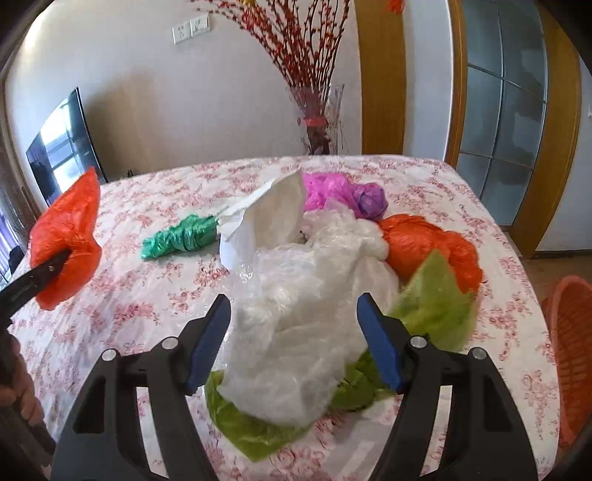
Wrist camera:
**Question:** Estimate depth: point [465, 309].
[a] 2.7 cm [b] 11.7 cm [c] 24.3 cm [d] 5.6 cm
**Answer:** [b]

**Question:** Which is more close to camera, point [299, 125] or point [333, 191]?
[a] point [299, 125] [b] point [333, 191]
**Answer:** [b]

**Question:** depth from camera for point [122, 186]
[a] 48.7 cm [b] 103.6 cm [c] 468.7 cm [d] 220.3 cm
**Answer:** [a]

**Question:** Check if point [236, 340] is closer to camera than point [340, 233].
[a] No [b] Yes
**Answer:** [b]

